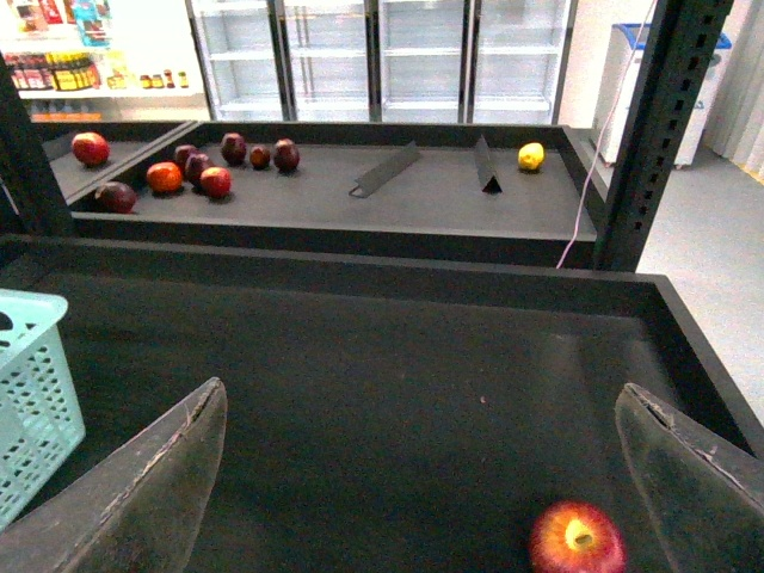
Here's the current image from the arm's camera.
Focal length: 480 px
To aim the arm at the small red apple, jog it 16 centimetres right and 32 centimetres down.
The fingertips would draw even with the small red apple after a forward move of 17 centimetres.
